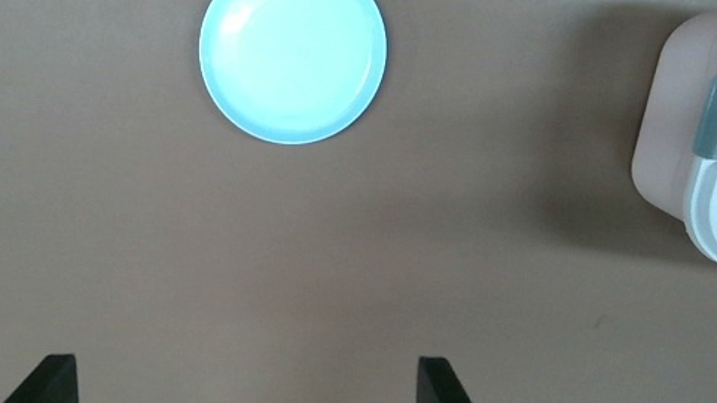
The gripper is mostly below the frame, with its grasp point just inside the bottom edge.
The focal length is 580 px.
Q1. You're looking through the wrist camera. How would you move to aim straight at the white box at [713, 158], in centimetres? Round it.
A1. 34 cm right; 5 cm up

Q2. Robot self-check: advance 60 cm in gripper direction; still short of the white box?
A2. no

